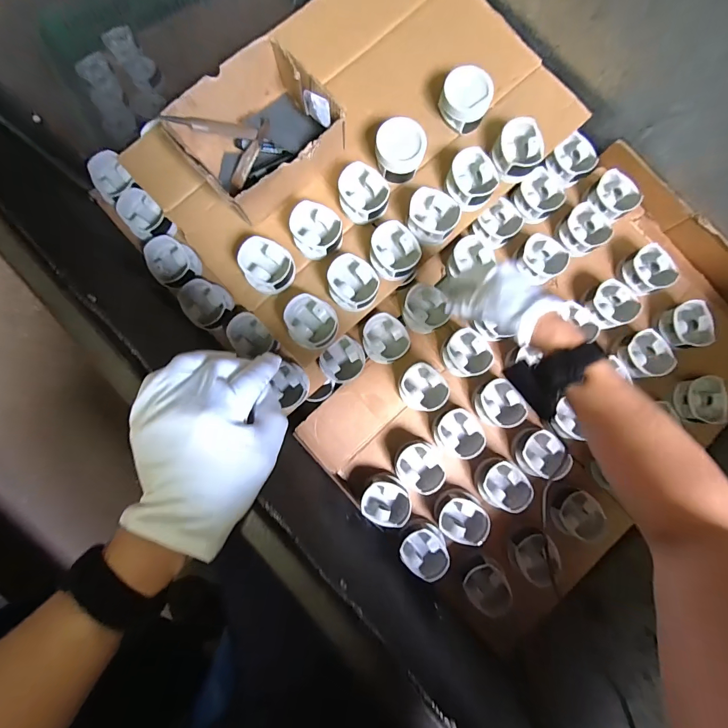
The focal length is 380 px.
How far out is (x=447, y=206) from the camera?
0.578 m

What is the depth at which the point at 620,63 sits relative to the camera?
0.567 m

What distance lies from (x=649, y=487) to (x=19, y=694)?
42.8 cm

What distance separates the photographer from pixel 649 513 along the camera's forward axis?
0.308m

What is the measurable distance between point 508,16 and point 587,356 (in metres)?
0.636

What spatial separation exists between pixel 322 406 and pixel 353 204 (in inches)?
12.78

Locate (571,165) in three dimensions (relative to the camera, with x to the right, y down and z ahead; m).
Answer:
(0.349, -0.333, 0.636)

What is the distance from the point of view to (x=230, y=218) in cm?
59.5

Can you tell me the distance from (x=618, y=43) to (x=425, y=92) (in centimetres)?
27.9

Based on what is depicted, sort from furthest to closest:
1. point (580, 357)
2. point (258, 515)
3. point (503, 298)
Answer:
point (503, 298) > point (580, 357) > point (258, 515)

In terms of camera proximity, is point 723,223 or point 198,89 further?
point 723,223

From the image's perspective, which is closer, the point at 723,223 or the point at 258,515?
the point at 258,515

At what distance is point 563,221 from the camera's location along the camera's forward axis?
0.645m

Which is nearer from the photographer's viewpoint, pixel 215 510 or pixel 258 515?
pixel 215 510

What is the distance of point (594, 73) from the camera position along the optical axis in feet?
1.972

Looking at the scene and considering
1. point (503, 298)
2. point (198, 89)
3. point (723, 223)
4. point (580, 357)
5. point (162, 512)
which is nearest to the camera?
point (162, 512)

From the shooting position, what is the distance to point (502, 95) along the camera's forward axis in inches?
24.61

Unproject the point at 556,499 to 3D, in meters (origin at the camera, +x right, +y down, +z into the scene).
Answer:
(0.303, 0.214, 0.595)

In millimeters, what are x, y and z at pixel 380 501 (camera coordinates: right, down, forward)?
(27, 221, 610)

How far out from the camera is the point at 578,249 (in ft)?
2.092

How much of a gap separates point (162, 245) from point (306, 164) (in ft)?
0.900

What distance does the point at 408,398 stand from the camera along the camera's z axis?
1.975 ft

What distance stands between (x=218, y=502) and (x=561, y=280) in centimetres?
63.7
